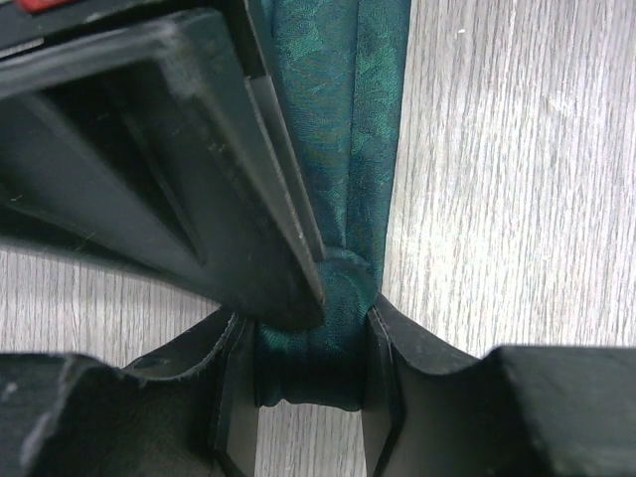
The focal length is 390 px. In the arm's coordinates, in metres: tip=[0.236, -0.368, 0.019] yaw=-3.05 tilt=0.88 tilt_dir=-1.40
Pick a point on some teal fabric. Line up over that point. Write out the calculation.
Teal fabric: at (341, 49)
Spot straight below the gripper: (310, 288)
Gap right in the picture ≈ 0.012 m
Gap up in the picture ≈ 0.077 m
Picture right, in the arm's axes = (cos(yaw), sin(yaw)) = (cos(-3.05), sin(-3.05)) = (-0.996, -0.091)
Picture up, in the arm's axes = (-sin(yaw), cos(yaw)) = (0.091, -0.996)
Move = gap right * picture right + gap up * picture up = 0.012 * (-0.996, -0.091) + 0.077 * (0.091, -0.996) = (-0.005, -0.078) m
New position = tip + move = (0.236, -0.368) + (-0.005, -0.078) = (0.231, -0.446) m
Distance to move = sqrt((-0.005)^2 + (-0.078)^2) = 0.078 m
Lined up to begin with (within 0.02 m)? 0.078 >= 0.02, so no
